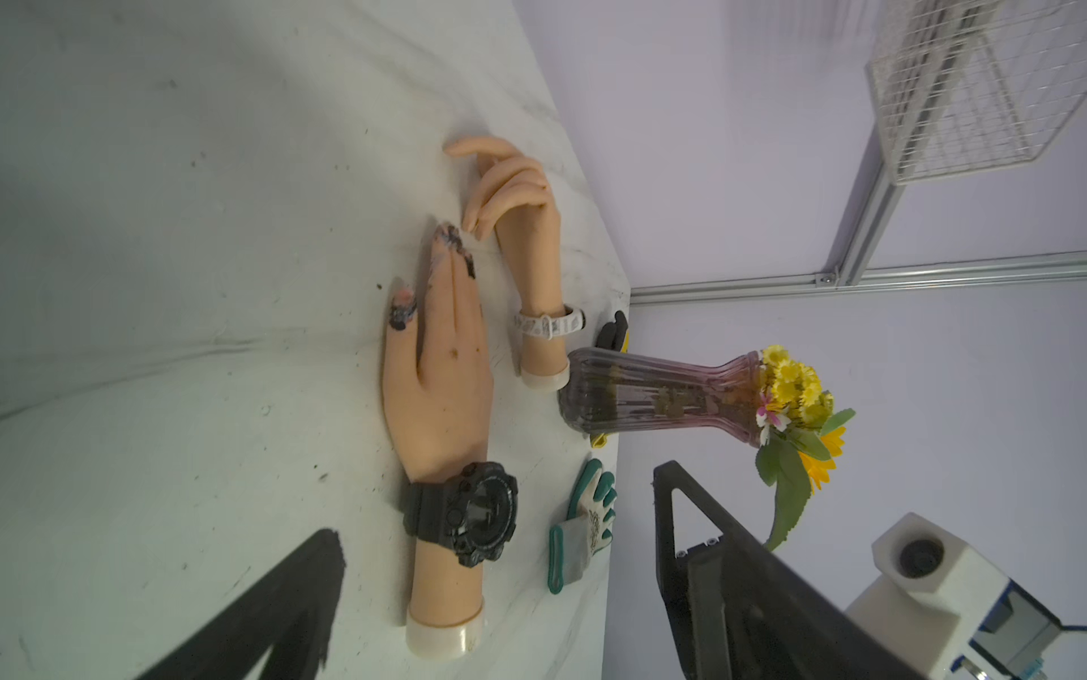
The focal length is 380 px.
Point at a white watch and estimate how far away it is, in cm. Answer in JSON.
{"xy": [538, 327], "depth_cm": 33.1}
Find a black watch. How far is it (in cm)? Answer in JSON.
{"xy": [462, 513], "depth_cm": 21.4}
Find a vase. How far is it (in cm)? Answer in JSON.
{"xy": [624, 392], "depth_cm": 45.9}
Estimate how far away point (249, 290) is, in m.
0.169
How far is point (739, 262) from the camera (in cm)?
74.5
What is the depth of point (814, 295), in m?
0.744
